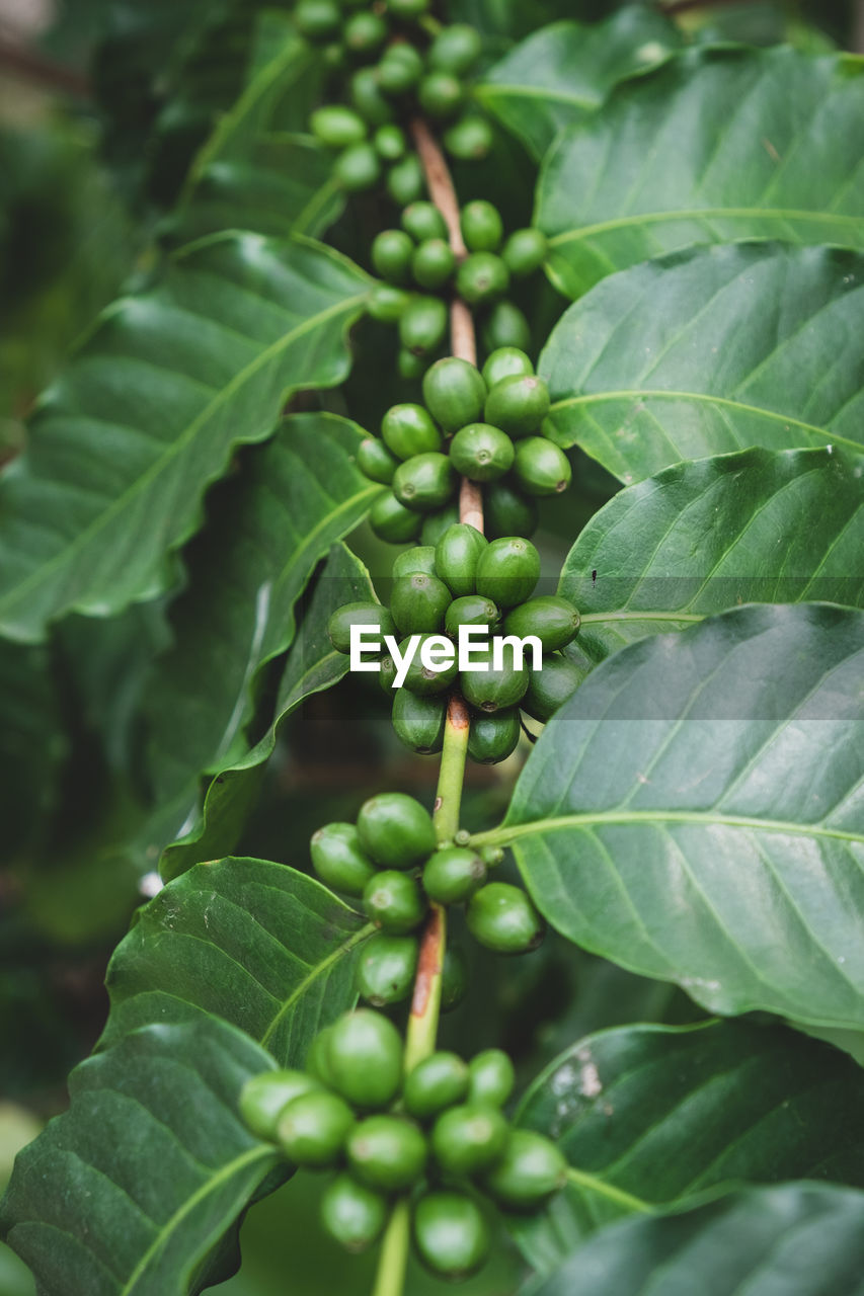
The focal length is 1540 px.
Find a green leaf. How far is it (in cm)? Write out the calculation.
Location: (248, 592)
Edges: (158, 799), (329, 417)
Apparent span = sqrt((329 - 158)^2 + (799 - 417)^2) = 419 px
Physical span: about 10.6 cm
Distance = focal length * physical span / apparent span = 1540 * 10.6 / 419 = 39.0 cm
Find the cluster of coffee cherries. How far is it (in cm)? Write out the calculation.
Location: (403, 1141)
Edges: (255, 1076), (541, 1206)
Apparent span = sqrt((541 - 255)^2 + (1206 - 1076)^2) = 314 px
Physical span: about 5.3 cm
Distance = focal length * physical span / apparent span = 1540 * 5.3 / 314 = 26.0 cm
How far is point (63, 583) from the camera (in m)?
0.415
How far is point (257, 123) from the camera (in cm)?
46.4
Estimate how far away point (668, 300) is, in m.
0.352
